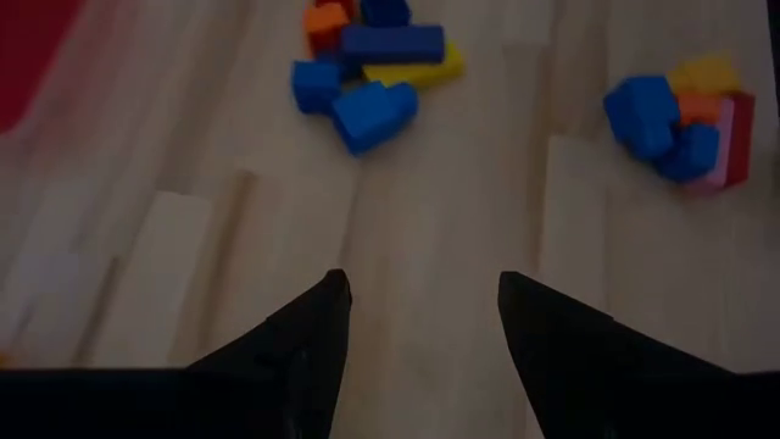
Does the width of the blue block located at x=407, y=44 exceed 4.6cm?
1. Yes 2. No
2
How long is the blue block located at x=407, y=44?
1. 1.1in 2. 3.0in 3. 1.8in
2
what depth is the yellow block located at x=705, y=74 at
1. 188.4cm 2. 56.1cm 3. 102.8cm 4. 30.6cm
4
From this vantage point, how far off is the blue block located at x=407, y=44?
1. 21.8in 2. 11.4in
2
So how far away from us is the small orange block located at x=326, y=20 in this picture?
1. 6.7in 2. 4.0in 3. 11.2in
3
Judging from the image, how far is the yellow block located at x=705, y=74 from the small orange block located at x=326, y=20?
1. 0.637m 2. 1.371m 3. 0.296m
3
